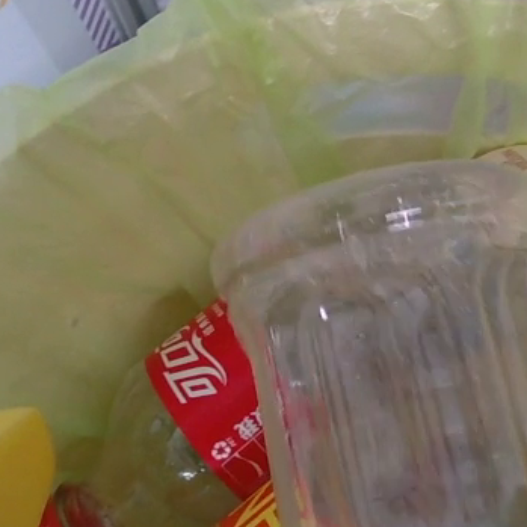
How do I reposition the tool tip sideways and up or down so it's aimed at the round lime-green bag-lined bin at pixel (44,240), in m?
left by 0.072 m, then up by 0.000 m

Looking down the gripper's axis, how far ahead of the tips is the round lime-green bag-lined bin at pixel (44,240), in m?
0.063 m

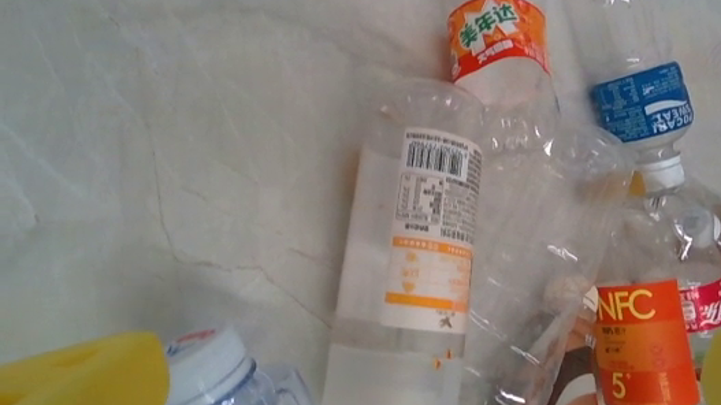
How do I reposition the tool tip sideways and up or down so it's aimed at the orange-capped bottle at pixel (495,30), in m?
right by 0.034 m, then up by 0.008 m

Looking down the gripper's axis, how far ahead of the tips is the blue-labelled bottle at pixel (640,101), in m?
0.282 m

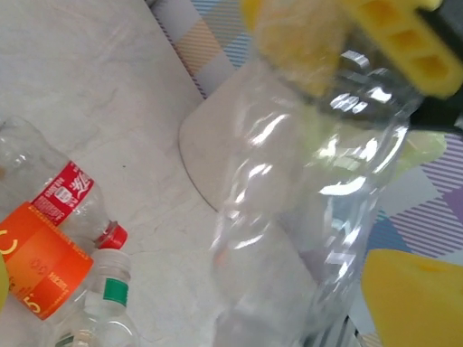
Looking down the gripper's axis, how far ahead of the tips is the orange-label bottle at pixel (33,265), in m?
0.122 m

